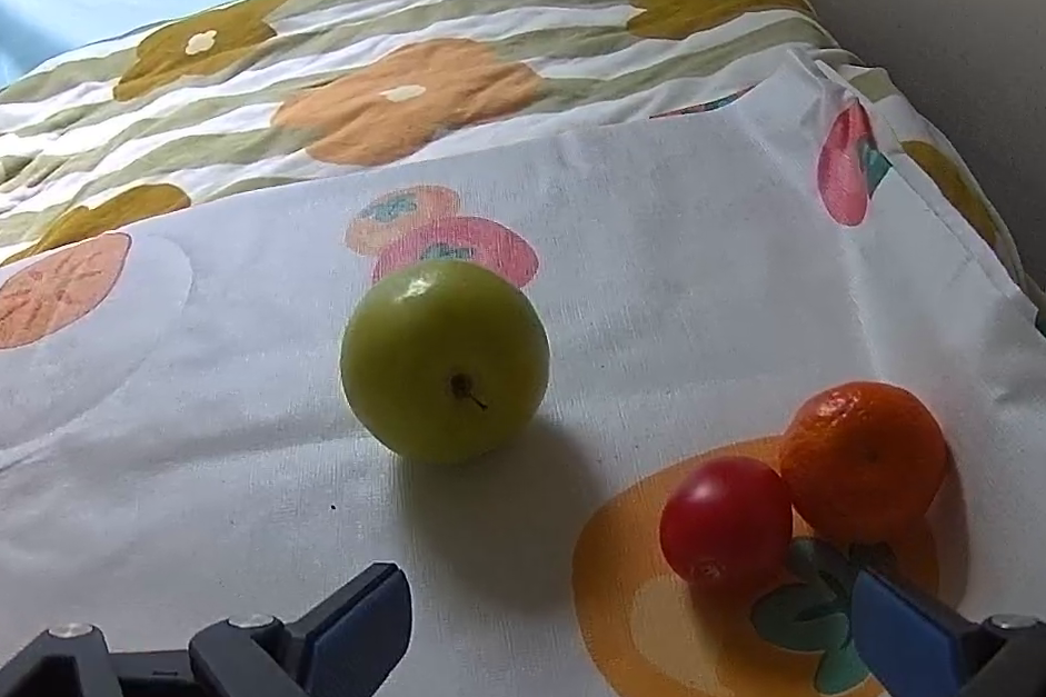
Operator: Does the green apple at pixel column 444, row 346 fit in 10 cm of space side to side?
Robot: Yes.
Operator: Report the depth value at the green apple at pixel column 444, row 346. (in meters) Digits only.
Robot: 0.197
